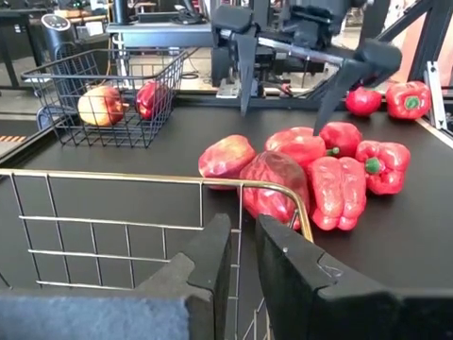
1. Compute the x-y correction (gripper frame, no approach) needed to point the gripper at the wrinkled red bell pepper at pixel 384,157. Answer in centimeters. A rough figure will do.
Move the gripper 20 cm right and 5 cm down.
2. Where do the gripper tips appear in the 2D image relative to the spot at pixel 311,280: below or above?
In the 2D image, the gripper tips are above the spot at pixel 311,280.
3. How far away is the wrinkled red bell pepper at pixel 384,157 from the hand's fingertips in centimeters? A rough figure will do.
It measures 33 cm.
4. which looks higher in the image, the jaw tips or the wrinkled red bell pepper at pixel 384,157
The wrinkled red bell pepper at pixel 384,157 is higher in the image.
